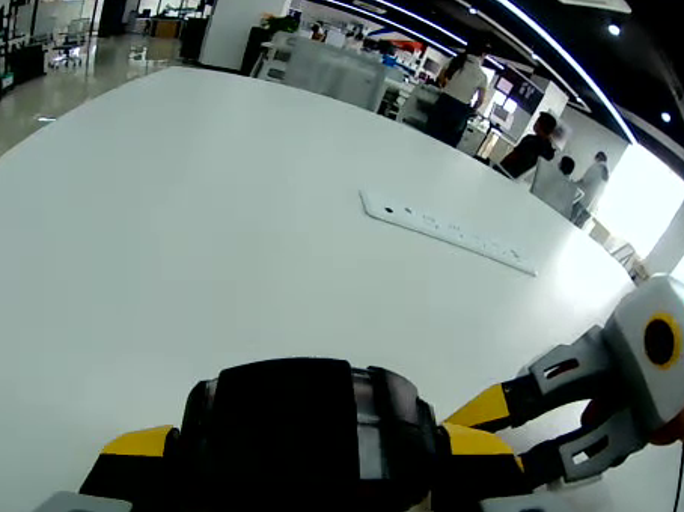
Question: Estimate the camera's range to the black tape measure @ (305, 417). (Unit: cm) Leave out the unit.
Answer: 6.7

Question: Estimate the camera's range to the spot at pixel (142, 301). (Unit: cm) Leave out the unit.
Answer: 15.9

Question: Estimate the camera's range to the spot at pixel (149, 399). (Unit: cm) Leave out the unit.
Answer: 12.0

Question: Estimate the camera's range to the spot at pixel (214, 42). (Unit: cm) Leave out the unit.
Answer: 413.3

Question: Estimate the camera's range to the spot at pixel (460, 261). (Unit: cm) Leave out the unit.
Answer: 34.6

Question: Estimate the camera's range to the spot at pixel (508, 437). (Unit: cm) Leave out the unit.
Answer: 18.1

